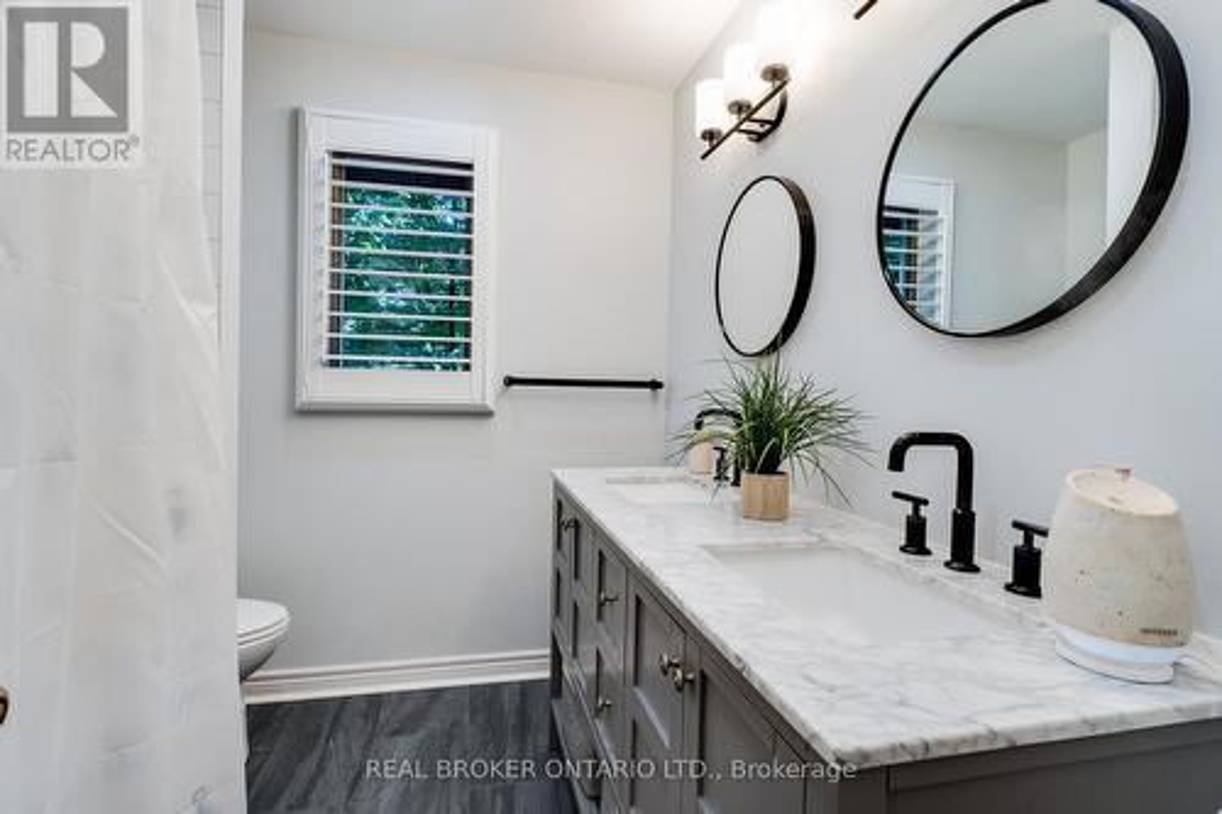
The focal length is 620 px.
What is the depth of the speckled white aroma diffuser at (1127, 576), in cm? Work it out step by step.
Edges: (1115, 467), (1117, 679)
Real size ~ 21.2 cm
Size in pixels = sqrt((1117 - 1115)**2 + (679 - 467)**2) = 212 px
Depth = focal length * real size / size in pixels = 620 * 21.2 / 212 = 62.0 cm
